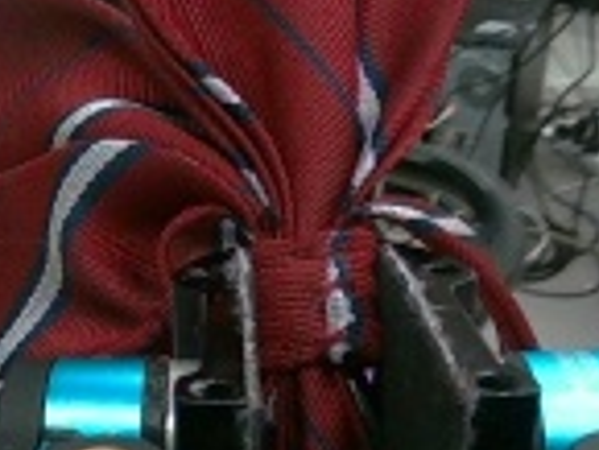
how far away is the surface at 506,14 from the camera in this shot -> I'd say 1693 mm.
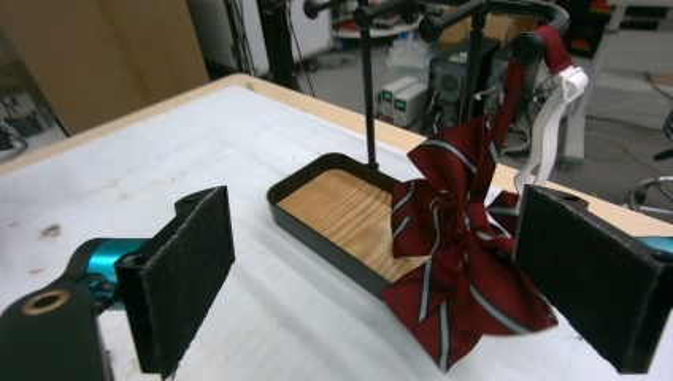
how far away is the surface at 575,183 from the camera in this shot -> I'd say 1307 mm.
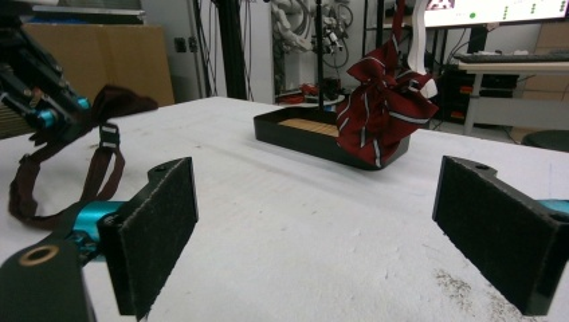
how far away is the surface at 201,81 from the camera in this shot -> I'd say 2144 mm.
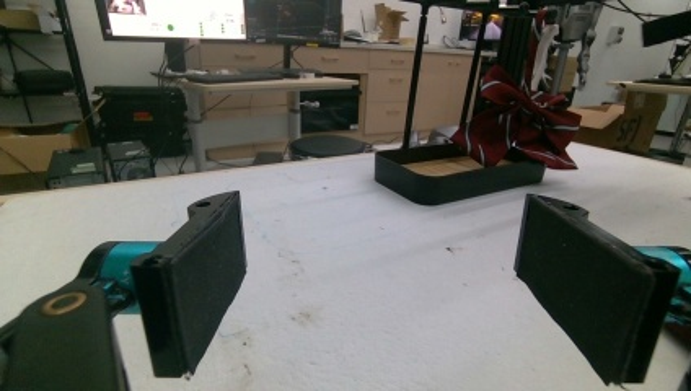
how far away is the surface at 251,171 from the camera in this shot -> I'd say 414 mm.
